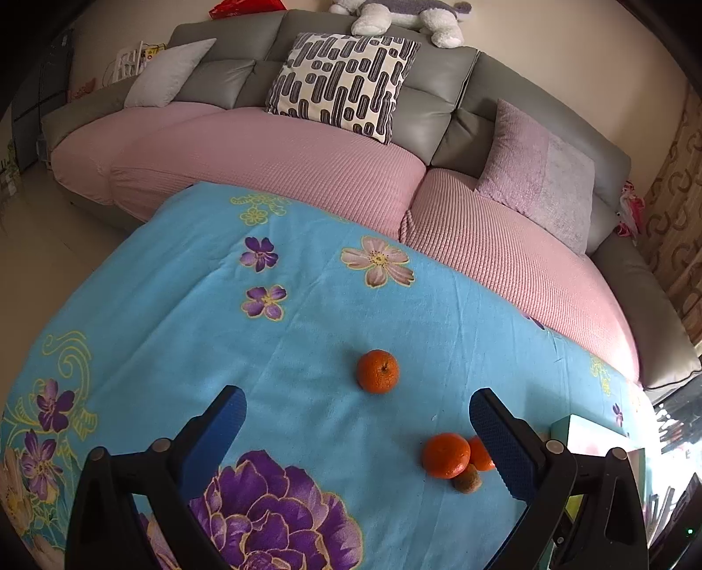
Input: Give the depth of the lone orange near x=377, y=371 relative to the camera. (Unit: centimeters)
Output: Around 21.0 cm
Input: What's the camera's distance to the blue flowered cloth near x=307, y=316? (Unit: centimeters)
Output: Around 24.5 cm
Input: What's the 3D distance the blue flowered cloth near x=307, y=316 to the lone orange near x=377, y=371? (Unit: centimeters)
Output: Around 8.3 cm
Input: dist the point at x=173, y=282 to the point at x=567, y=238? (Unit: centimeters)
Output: Around 87.4 cm
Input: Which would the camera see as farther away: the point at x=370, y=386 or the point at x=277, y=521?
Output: The point at x=370, y=386
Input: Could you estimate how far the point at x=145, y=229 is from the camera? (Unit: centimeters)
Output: Around 24.2 cm
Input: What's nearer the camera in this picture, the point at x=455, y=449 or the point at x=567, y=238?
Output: The point at x=455, y=449
